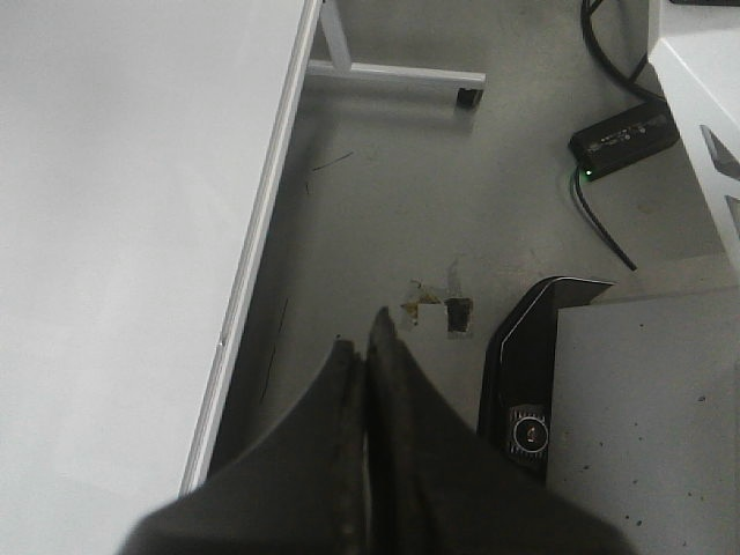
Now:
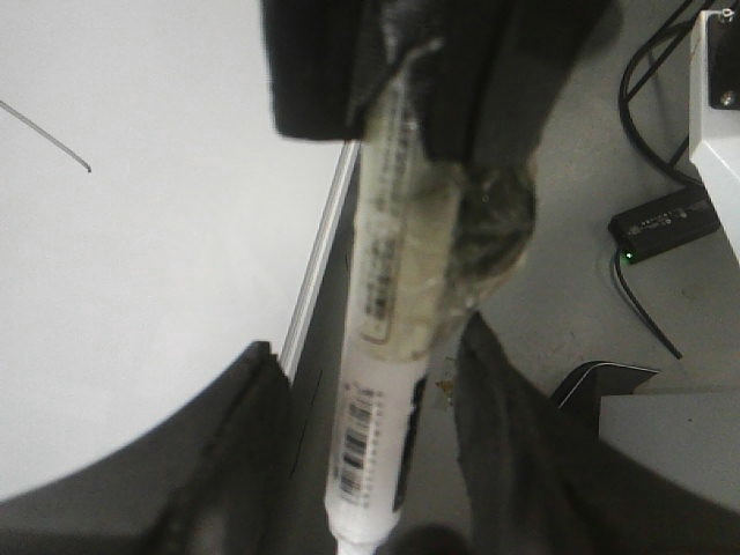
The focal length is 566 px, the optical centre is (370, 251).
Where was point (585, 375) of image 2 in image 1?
[544, 290]
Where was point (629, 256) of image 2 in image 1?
[588, 173]
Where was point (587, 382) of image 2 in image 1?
[546, 296]
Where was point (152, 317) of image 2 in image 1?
[91, 238]
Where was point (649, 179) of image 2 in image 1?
[609, 95]
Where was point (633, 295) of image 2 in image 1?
[591, 212]
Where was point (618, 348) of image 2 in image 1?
[576, 264]
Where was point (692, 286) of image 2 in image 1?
[648, 200]
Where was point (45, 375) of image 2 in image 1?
out of view
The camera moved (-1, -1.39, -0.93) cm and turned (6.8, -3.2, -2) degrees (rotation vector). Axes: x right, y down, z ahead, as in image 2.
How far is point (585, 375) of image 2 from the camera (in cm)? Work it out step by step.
In image 1: (544, 290)
Lens distortion: small
Without the rotation = (544, 290) rotated by (-6.8, 3.2, 2) degrees = (580, 367)
Shift in y = 367 − 375 = -8 px, too small to triangulate
Depth by eye ≈ 93.2 cm
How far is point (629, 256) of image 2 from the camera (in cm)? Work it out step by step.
In image 1: (588, 173)
Lens distortion: small
Without the rotation = (588, 173) rotated by (-6.8, 3.2, 2) degrees = (625, 248)
Shift in y = 248 − 256 = -8 px, too small to triangulate
Depth by eye ≈ 110.4 cm
